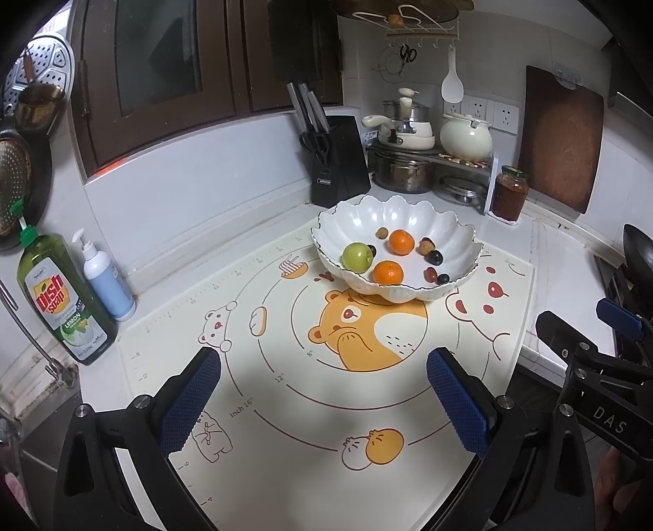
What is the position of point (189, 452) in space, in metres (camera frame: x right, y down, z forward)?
(-0.150, 0.196, 0.201)

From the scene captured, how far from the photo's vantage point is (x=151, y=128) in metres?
0.359

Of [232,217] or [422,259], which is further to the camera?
[232,217]

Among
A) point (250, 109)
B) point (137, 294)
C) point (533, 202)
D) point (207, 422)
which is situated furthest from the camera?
point (533, 202)

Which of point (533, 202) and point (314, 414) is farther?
point (533, 202)

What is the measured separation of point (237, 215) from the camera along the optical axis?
53.8 centimetres

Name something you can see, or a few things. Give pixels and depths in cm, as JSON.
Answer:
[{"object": "white scalloped bowl", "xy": [461, 233], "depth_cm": 40.5}, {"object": "pump bottle", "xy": [107, 282], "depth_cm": 30.7}, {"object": "green apple", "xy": [357, 255], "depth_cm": 37.9}, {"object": "black knife block", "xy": [339, 163], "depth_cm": 54.9}, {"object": "cartoon bear mat", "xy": [286, 392], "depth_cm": 26.5}, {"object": "sauce jar", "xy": [509, 192], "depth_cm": 50.4}]

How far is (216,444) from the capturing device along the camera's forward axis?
0.699ft

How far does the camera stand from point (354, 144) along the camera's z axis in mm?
560

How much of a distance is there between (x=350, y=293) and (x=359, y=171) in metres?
0.390

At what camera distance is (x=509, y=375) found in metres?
0.242

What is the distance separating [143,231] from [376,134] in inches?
27.85

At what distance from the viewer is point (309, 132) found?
507mm

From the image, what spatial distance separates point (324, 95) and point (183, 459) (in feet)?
2.967

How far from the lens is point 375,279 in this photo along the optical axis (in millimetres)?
367

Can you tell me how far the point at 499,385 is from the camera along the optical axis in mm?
235

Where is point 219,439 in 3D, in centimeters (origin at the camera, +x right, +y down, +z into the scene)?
(-11.4, 17.9, 21.8)

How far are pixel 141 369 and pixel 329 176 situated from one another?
22.17 inches
